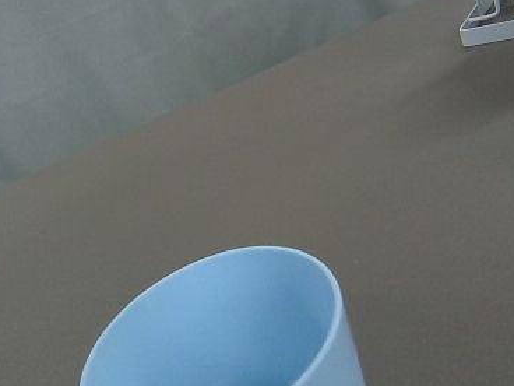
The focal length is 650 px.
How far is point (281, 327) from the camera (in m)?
0.21
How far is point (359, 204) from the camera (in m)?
0.37
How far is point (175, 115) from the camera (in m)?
0.66
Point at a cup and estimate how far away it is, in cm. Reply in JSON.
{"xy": [221, 368], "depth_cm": 22.0}
